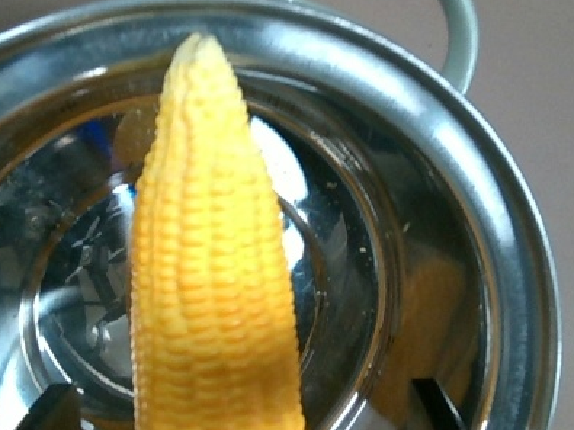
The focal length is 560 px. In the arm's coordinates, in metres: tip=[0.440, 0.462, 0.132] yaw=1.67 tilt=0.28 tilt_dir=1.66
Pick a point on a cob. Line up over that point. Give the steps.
Cob: pixel (246, 416)
Going straight down, the gripper lands at: (247, 388)
Offset right in the picture ≈ -0.004 m
Offset up in the picture ≈ 0.000 m
Picture right, in the arm's axes = (cos(yaw), sin(yaw)) = (cos(1.67), sin(1.67)) = (-0.099, 0.995)
Picture up, in the arm's axes = (-sin(yaw), cos(yaw)) = (-0.995, -0.099)
Move = offset right × picture right + offset up × picture up = -0.004 × (-0.099, 0.995) + 0.000 × (-0.995, -0.099) = (0.000, -0.004) m
New position = tip + move = (0.440, 0.462) + (0.000, -0.004) = (0.440, 0.458) m
Length of the move = √(0.000² + (-0.004)²) = 0.004 m
Lined up already (within 0.02 m)? 0.004 < 0.02, so yes
